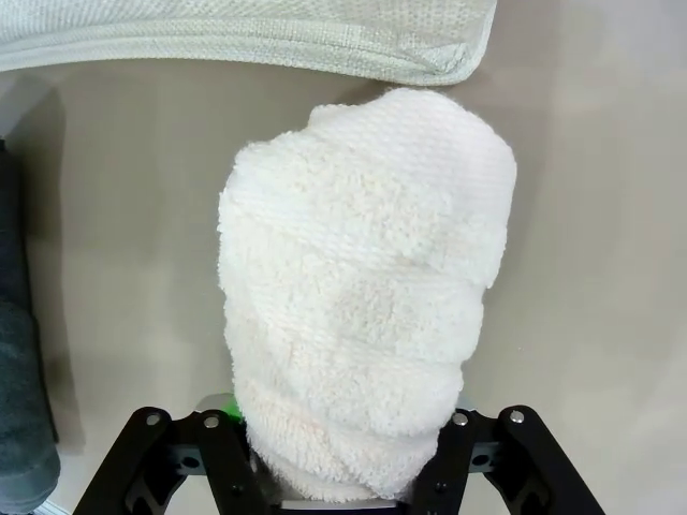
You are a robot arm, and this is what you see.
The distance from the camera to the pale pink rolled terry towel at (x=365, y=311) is 7.8 centimeters.
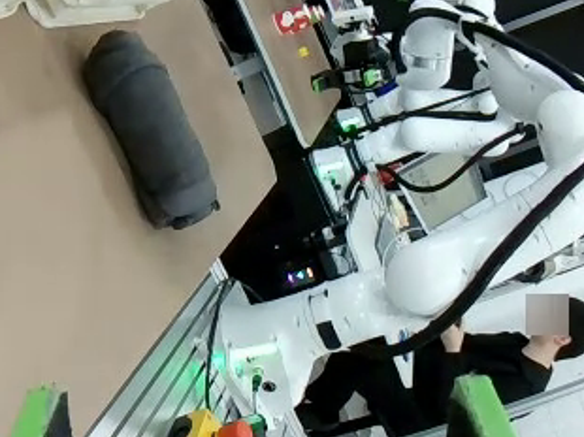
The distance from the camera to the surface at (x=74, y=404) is 47.8 centimeters.
